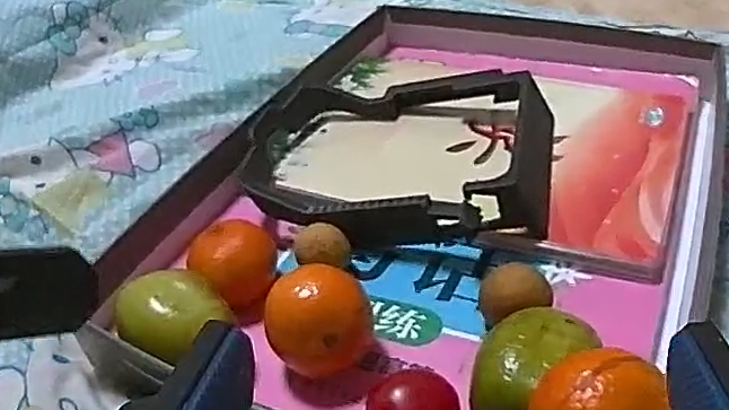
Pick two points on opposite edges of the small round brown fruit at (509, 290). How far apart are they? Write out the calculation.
True span ≈ 2.6 cm
Edge pixels: (478, 302), (545, 278)
Span in pixels = √((545 − 478)² + (302 − 278)²) = 71 px
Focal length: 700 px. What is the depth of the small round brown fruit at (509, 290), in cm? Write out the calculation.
Distance = focal length × true span ÷ span in pixels = 700 × 2.6 ÷ 71 = 25.6 cm
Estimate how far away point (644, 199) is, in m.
0.308
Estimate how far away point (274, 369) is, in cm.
24.5
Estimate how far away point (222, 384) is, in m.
0.102
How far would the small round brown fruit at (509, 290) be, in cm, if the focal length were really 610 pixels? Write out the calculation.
Distance = focal length × true span ÷ span in pixels = 610 × 2.6 ÷ 71 = 22.3 cm
